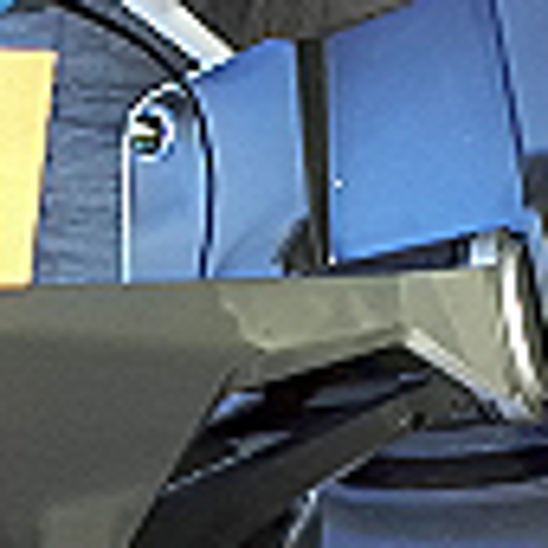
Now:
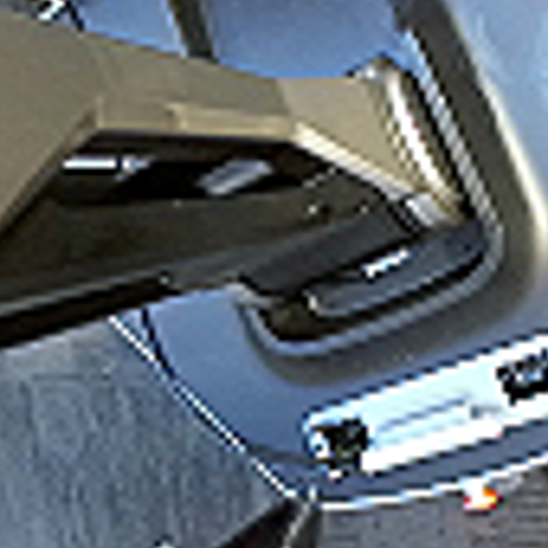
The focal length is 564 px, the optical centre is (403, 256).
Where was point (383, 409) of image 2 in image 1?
out of view
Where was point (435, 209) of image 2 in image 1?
[521, 407]
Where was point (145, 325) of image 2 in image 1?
hidden
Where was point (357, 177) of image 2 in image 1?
[454, 381]
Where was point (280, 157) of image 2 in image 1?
[383, 361]
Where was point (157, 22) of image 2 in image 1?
[283, 120]
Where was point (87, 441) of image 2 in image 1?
hidden
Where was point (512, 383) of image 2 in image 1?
out of view
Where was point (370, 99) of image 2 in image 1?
[484, 293]
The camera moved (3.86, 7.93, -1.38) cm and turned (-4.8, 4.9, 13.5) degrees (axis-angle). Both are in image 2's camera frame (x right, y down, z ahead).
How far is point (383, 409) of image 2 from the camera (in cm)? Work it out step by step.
In image 1: out of view, so can't triangulate
Estimated depth: about 44.5 cm
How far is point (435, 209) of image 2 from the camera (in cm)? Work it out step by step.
In image 1: (521, 407)
Lens distortion: small
Without the rotation = (521, 407) rotated by (4.8, -4.9, -13.5) degrees = (496, 331)
Shift in y = 331 - 209 = 122 px
Pixels from centre = 331 - 256 = 75 px
Depth = (focal length * move down - pixels from centre * move ahead) / shift = (564 * 7.93 - 75 * (-1.38)) / 122 = (4472.52 - (-103.5)) / 122 = 4576.02 / 122 = 37.5 cm
